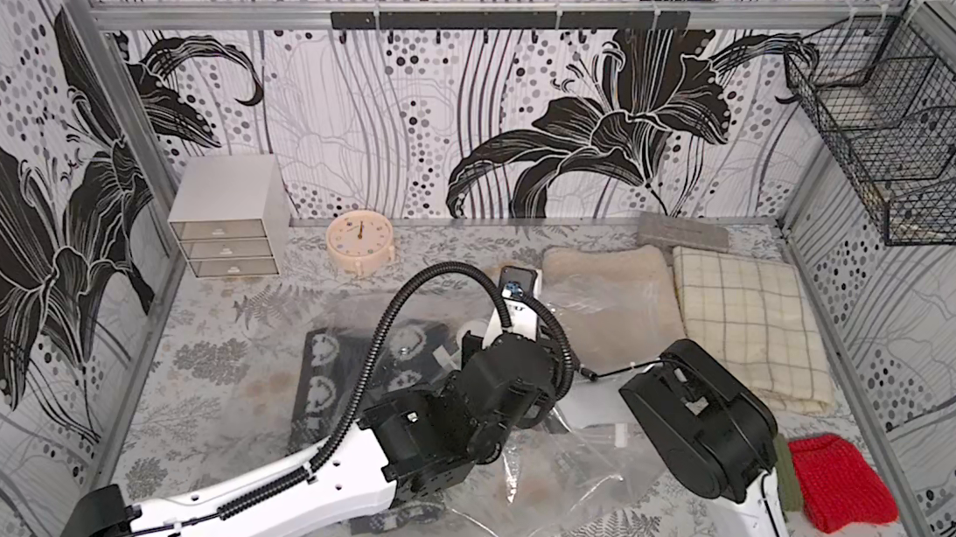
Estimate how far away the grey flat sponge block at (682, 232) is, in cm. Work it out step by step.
True size ≈ 16.9 cm
Opposite edges: (637, 227), (728, 236)
Size in pixels = √((728 − 637)² + (236 − 227)²) = 91 px
Focal length ≈ 640 px
Depth = focal length × true size / size in pixels = 640 × 16.9 / 91 = 118.9 cm
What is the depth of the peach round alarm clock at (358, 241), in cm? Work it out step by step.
True size ≈ 12.4 cm
Opposite edges: (324, 241), (393, 241)
Size in pixels = 393 − 324 = 69 px
Depth = focal length × true size / size in pixels = 640 × 12.4 / 69 = 115.0 cm
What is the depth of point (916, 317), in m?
0.95
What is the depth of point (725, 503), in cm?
58.5
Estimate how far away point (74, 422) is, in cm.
93.1
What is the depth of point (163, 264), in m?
1.23
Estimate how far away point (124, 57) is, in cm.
99.7
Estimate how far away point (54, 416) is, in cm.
88.8
